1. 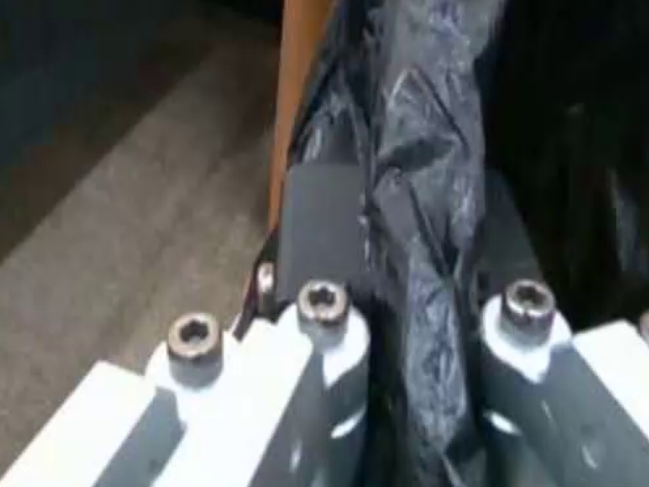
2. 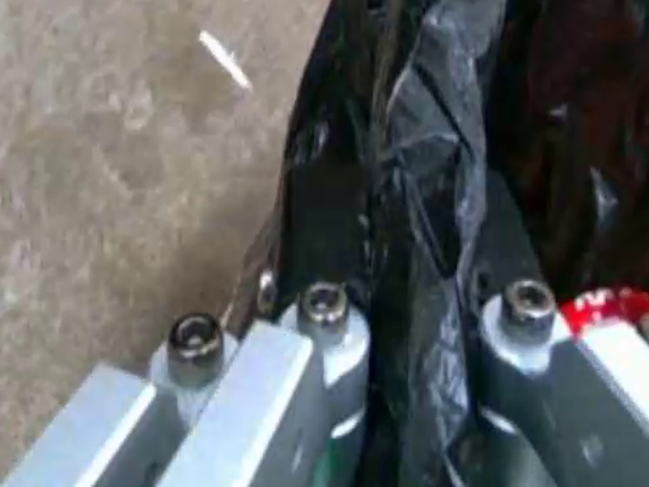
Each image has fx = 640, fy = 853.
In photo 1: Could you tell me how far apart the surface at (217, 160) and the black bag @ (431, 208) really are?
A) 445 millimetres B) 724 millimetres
B)
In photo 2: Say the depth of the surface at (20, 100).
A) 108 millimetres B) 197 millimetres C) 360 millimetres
C)
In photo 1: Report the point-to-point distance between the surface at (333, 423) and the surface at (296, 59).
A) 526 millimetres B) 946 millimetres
A)
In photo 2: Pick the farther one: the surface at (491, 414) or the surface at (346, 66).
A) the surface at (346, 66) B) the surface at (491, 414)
A)
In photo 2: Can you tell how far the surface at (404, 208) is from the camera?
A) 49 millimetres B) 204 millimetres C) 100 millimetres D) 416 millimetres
C)
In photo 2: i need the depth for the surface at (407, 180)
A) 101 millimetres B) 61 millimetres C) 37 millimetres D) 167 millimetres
A)
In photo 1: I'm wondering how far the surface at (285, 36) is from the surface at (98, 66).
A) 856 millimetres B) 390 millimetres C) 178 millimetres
C)
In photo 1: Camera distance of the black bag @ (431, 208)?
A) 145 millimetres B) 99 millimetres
B)
